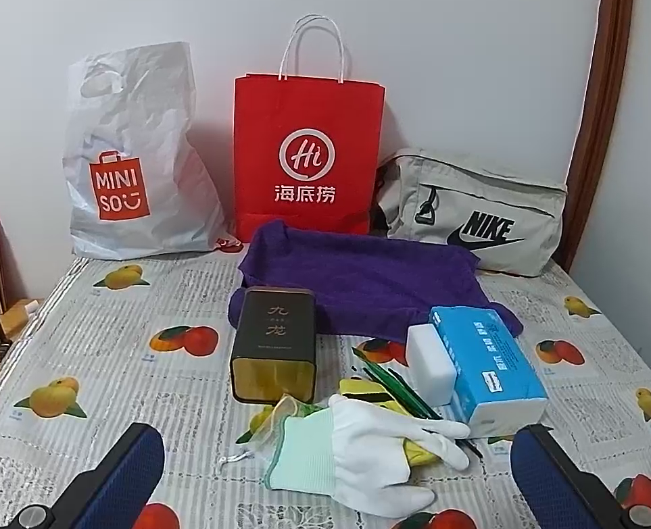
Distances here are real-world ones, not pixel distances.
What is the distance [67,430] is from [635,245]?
0.972 meters

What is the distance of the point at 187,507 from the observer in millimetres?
282

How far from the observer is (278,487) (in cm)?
30.2

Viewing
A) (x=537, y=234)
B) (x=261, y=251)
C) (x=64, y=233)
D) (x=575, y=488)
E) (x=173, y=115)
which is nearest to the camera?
(x=575, y=488)

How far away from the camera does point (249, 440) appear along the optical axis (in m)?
0.353

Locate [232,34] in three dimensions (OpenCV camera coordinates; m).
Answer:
(-0.161, -0.402, 0.631)

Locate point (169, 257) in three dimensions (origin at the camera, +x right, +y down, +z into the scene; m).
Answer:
(-0.250, -0.016, 0.635)

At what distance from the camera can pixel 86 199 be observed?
1.804 ft

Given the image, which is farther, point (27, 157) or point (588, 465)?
point (27, 157)

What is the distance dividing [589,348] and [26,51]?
111.1 centimetres

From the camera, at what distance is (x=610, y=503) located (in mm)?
62

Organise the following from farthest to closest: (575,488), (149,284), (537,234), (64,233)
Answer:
1. (64,233)
2. (537,234)
3. (149,284)
4. (575,488)

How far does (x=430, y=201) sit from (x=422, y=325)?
0.289 m

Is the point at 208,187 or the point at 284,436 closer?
the point at 284,436

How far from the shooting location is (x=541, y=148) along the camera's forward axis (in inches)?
31.33

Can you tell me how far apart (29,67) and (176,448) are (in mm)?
747

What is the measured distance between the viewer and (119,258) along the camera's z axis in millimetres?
606

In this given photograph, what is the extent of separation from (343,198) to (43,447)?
55.5 cm

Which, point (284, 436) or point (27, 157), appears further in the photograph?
point (27, 157)

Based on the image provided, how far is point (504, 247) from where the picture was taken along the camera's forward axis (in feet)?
2.215

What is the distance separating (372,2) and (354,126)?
0.258 meters

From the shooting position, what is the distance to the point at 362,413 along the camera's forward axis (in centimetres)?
31.2

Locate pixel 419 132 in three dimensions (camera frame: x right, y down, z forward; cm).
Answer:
(17.8, -25.8, 76.0)
